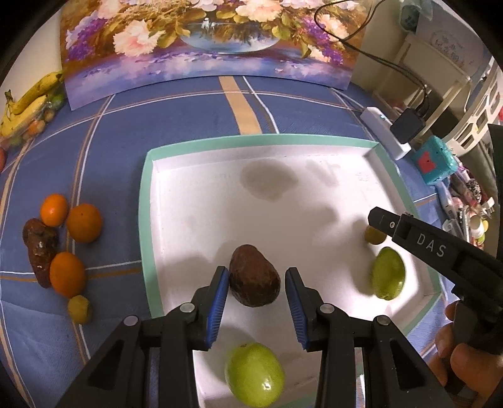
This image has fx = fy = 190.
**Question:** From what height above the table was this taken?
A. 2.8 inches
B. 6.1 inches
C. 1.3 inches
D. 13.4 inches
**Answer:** B

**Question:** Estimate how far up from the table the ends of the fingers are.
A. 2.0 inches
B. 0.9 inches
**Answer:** B

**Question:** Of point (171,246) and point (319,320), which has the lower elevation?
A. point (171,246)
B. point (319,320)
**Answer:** A

